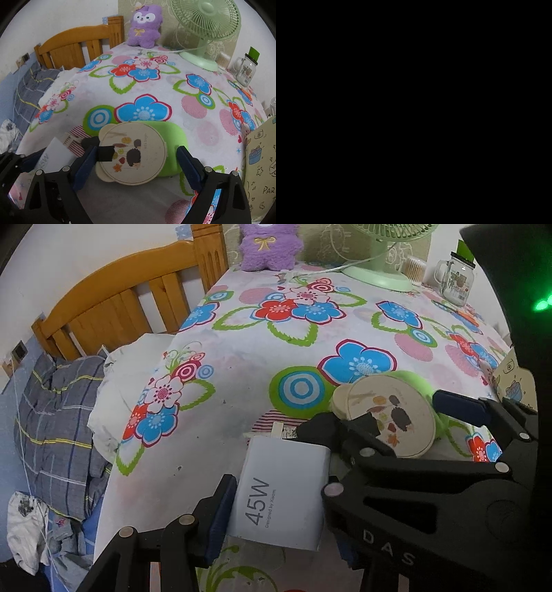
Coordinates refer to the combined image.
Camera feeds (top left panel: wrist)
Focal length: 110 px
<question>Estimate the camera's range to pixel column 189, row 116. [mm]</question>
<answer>Roughly 158 mm.</answer>
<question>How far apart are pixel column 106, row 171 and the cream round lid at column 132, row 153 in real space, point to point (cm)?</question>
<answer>Roughly 3.3 cm.</answer>
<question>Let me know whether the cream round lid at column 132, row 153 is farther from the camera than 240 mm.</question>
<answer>No.</answer>
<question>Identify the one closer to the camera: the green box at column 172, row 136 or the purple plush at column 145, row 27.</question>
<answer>The green box.</answer>
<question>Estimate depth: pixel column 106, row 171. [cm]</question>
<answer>Roughly 9.5 cm.</answer>
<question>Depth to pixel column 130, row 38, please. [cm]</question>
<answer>Roughly 34.3 cm.</answer>
